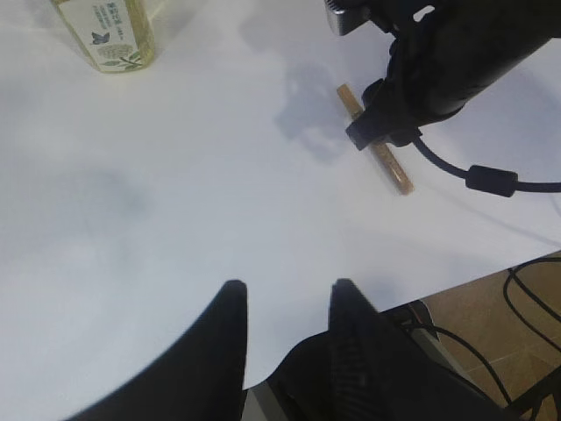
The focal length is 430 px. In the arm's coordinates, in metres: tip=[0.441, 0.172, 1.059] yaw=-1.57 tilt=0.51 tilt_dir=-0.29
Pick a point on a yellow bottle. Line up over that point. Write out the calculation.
Yellow bottle: pixel (111, 31)
Going straight down, the gripper lands at: (234, 266)
Error right in the image ≈ -0.103 m
Error up in the image ≈ 0.183 m
Image right, in the arm's axes = (cos(yaw), sin(yaw)) = (cos(-1.57), sin(-1.57)) = (0.001, -1.000)
Image up, in the arm's axes = (-sin(yaw), cos(yaw)) = (1.000, 0.001)
Move = error right * image right + error up * image up = -0.103 * (0.001, -1.000) + 0.183 * (1.000, 0.001) = (0.183, 0.103) m
Goal = tip + move = (0.441, 0.172) + (0.183, 0.103) = (0.624, 0.275) m
Length of the move = sqrt(0.183^2 + 0.103^2) = 0.210 m
Lined up to begin with (within 0.02 m)? 0.210 >= 0.02, so no
